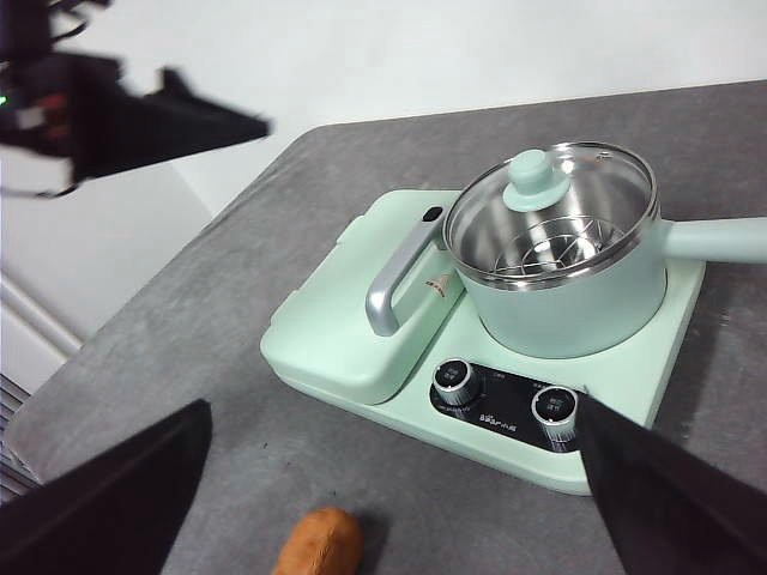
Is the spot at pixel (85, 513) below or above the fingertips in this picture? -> In the picture, the spot at pixel (85, 513) is below the fingertips.
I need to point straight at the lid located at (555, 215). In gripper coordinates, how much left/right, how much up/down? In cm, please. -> Go 12.7 cm to the right and 2.9 cm down.
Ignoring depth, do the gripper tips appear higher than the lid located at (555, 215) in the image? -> No.
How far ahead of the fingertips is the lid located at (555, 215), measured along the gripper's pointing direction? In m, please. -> 0.310 m along the approach axis.
